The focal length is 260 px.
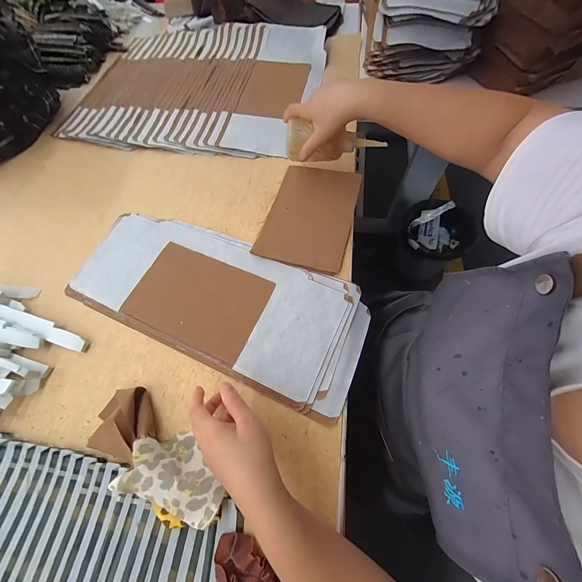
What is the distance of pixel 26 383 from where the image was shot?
1.162ft

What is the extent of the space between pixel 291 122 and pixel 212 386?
412mm

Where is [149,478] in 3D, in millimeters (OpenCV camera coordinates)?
(-152, 201, 279)

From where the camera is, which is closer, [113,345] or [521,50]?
[113,345]

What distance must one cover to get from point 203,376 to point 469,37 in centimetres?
77.2

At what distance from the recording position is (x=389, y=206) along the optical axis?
1.14m

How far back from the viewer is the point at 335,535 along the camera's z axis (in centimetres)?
25.2

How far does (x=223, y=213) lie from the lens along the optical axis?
0.47 metres

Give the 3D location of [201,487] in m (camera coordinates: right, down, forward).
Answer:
(-0.097, 0.212, 0.281)

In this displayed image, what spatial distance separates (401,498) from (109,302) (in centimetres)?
54.1

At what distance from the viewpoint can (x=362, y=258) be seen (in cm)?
121.9

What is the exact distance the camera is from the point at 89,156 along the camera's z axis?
531 millimetres

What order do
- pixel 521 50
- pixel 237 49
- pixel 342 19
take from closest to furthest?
pixel 521 50 → pixel 237 49 → pixel 342 19

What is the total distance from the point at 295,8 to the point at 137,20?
0.45 meters

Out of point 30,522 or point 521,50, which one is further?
point 521,50

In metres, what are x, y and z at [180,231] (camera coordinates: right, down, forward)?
(-0.192, -0.104, 0.451)

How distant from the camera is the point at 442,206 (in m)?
1.00

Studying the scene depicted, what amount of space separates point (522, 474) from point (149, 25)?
1.18 meters

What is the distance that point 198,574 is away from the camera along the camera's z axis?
26.9 cm

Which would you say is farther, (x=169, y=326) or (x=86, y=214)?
(x=86, y=214)

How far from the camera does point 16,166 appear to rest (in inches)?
21.08

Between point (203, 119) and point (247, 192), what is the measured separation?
23.2cm

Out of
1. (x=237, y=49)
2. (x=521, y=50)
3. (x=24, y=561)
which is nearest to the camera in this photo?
(x=24, y=561)
